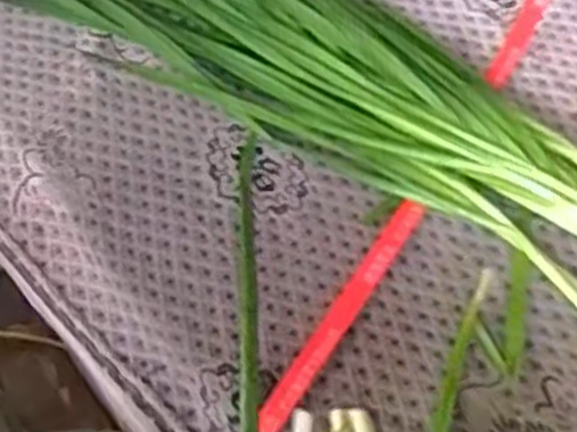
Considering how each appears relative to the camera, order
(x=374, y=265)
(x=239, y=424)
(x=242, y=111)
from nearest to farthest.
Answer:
1. (x=239, y=424)
2. (x=374, y=265)
3. (x=242, y=111)

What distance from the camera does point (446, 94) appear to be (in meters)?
0.498

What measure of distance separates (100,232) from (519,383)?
0.728ft

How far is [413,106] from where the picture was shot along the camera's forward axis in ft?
1.598

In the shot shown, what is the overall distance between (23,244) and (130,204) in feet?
0.211

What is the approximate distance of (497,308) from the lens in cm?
46.4

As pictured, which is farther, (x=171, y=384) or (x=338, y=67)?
(x=338, y=67)

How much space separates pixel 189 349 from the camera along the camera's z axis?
437 mm

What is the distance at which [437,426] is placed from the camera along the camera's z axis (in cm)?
42.8

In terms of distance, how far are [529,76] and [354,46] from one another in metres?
0.117

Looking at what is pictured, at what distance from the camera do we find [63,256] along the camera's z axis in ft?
1.551

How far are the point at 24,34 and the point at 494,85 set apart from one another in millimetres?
293

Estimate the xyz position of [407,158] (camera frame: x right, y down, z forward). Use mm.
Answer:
(64, -32, 490)

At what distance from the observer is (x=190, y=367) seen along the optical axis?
43.6cm

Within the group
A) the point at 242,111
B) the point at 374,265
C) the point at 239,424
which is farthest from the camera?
the point at 242,111

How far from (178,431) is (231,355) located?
0.045 metres

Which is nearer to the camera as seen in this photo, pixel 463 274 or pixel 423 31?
pixel 463 274

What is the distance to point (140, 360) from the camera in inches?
17.69

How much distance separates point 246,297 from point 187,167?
88mm

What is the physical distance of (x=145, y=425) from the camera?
438 millimetres

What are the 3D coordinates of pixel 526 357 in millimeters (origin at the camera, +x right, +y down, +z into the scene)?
(114, 68, 453)

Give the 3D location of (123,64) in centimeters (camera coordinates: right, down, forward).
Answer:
(-10.1, -9.3, 52.5)
